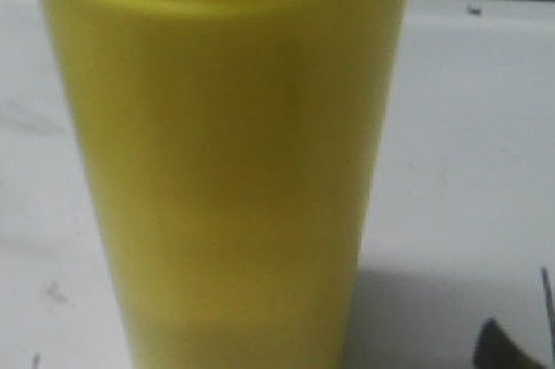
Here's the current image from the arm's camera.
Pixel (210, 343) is 2 inches above the work surface.
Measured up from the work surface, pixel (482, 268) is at 0 inches.
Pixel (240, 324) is 2 inches above the work surface.
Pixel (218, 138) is 5 inches above the work surface.
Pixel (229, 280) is 3 inches above the work surface.
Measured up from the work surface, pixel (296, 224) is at 4 inches.
